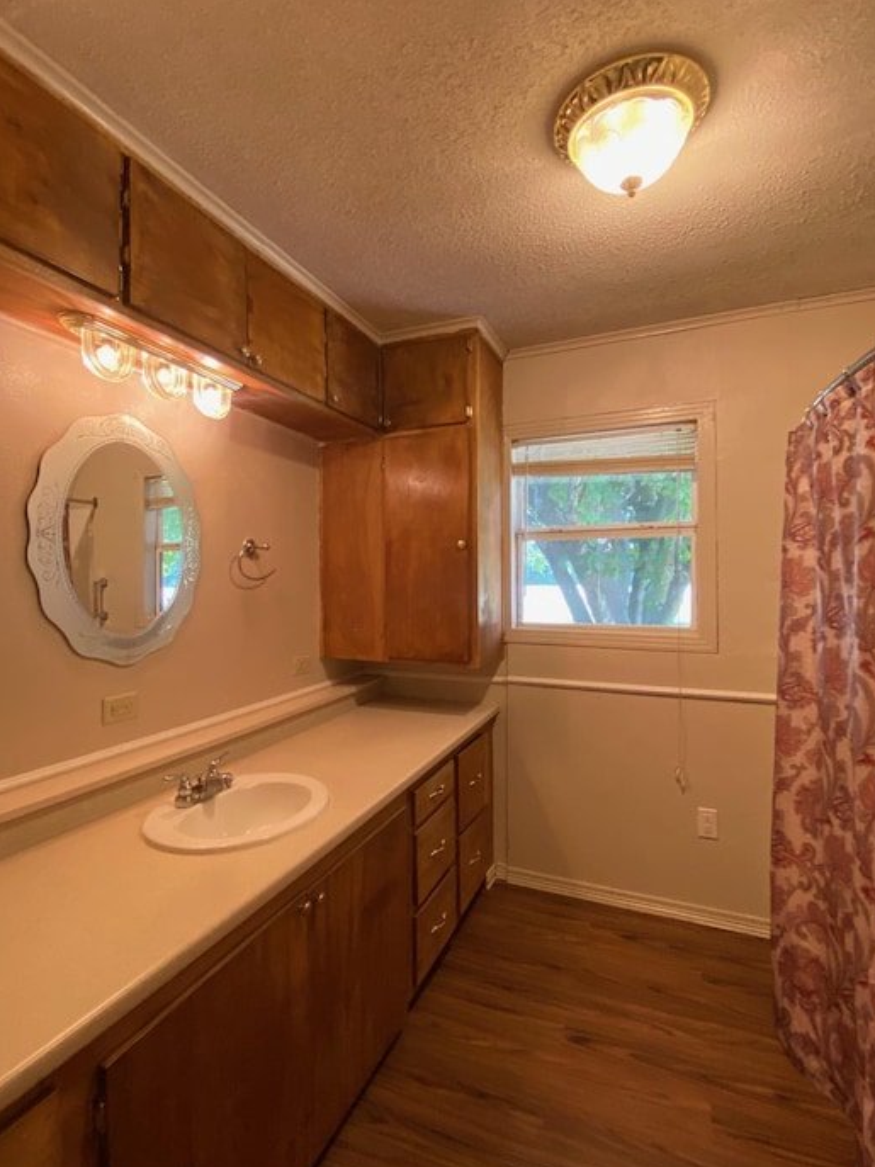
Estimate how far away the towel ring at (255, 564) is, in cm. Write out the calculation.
Endpoints: (252, 538), (252, 590)
Actual span ~ 19.2 cm
Apparent span = 590 - 538 = 52 px
Focal length ~ 550 px
Distance = focal length * actual span / apparent span = 550 * 19.2 / 52 = 203.1 cm
